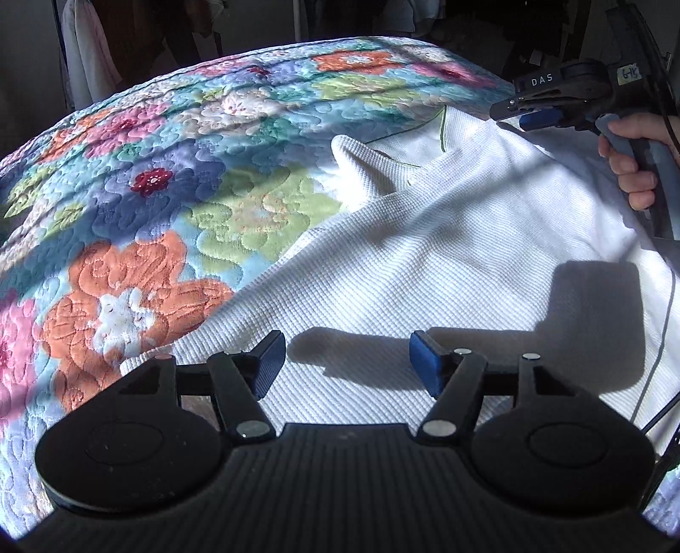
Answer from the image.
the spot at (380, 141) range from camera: 30.8cm
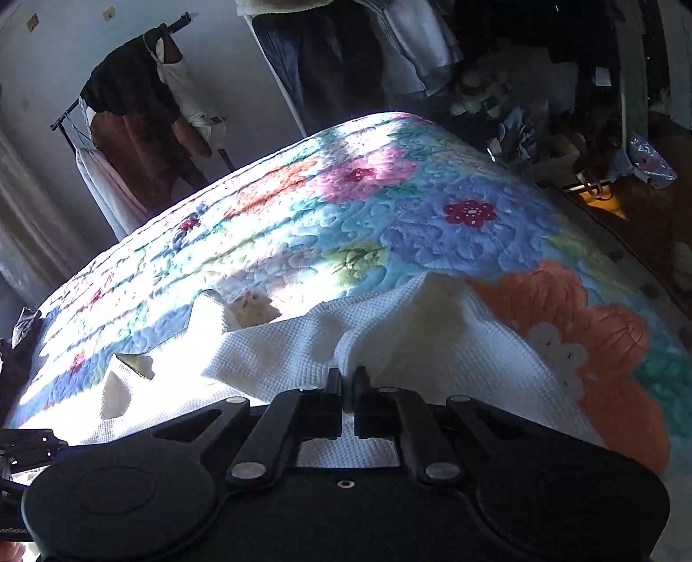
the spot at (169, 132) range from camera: 85.7cm
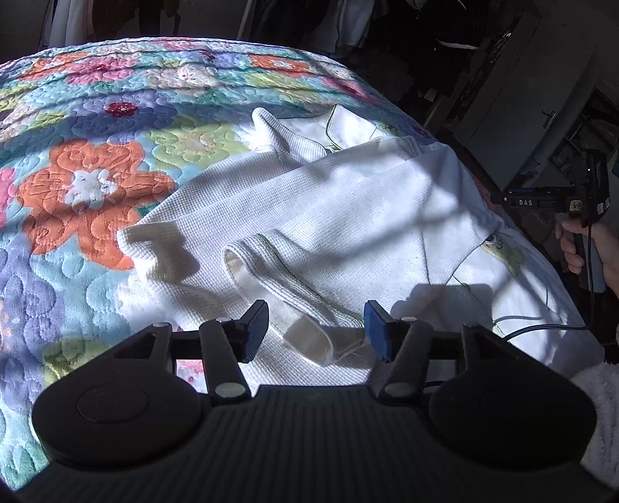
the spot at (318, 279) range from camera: 23.8cm
